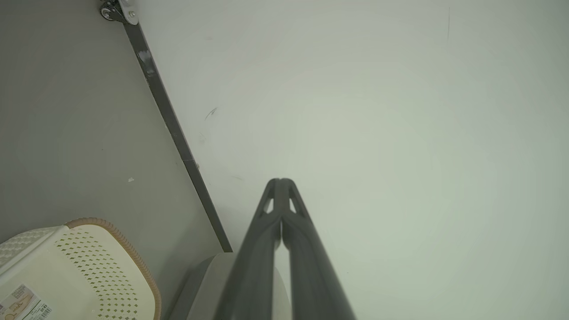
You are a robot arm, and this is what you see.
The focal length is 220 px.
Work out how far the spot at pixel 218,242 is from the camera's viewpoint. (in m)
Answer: 0.999 metres
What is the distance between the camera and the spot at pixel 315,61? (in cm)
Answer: 60.6 centimetres
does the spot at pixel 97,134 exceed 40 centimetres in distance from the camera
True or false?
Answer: true
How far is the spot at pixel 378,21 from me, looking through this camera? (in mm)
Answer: 546 millimetres
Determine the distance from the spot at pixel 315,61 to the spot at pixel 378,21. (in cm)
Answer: 18.5 centimetres
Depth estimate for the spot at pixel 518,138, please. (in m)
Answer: 0.645 metres
